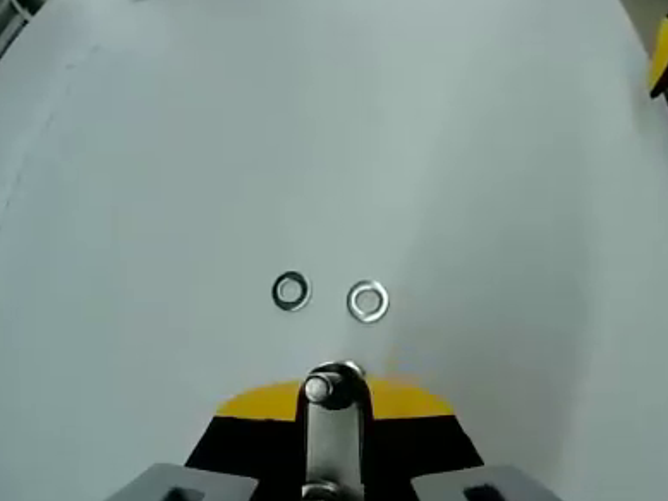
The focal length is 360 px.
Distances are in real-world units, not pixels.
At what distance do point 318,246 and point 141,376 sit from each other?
0.417ft

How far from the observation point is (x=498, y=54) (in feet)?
0.641

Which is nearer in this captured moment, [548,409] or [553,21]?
[548,409]

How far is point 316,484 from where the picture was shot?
0.132 meters

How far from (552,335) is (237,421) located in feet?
0.455

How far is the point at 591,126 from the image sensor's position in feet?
0.547

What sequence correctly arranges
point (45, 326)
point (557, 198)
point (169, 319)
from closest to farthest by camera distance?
1. point (557, 198)
2. point (169, 319)
3. point (45, 326)

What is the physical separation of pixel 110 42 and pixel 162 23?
0.086 metres

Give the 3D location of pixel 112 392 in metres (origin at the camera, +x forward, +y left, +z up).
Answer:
(0.179, 0.133, -0.089)

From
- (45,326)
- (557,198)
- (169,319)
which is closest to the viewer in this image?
(557,198)

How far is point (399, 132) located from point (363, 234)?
6.2 centimetres

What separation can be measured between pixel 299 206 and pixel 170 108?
0.145m

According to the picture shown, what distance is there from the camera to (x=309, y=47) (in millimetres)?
230

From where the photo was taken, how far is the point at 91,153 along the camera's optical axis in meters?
0.251

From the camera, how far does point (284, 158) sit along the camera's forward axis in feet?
0.663

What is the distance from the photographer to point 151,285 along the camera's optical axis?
0.195 m

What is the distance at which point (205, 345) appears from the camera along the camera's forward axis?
6.95 inches

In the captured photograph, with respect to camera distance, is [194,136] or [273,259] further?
[194,136]

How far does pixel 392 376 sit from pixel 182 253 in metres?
0.133

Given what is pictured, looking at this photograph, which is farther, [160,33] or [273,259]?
[160,33]

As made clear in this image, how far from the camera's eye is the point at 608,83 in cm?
17.1

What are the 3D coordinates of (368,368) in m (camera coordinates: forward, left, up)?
(0.157, -0.016, -0.053)

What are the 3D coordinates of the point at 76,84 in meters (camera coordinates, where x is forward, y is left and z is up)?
(0.306, 0.297, 0.184)
